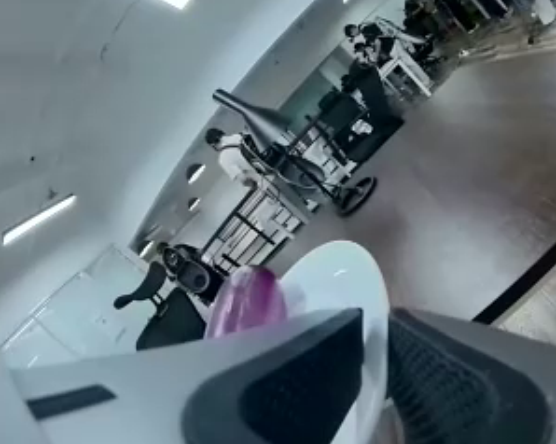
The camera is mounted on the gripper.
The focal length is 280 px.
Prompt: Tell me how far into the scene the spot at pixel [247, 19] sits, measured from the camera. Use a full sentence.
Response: The distance between the lens and the spot at pixel [247, 19] is 355 cm.

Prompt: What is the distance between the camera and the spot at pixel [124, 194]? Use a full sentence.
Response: The distance between the camera and the spot at pixel [124, 194] comes out to 516 cm.

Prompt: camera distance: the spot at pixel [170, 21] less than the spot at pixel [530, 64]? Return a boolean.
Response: False

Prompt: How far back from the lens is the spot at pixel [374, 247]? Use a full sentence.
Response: The spot at pixel [374, 247] appears at a camera distance of 51 cm.

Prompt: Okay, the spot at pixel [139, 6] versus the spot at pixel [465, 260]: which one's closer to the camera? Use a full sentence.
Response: The nearer to the camera, of the spot at pixel [139, 6] and the spot at pixel [465, 260], is the spot at pixel [465, 260].

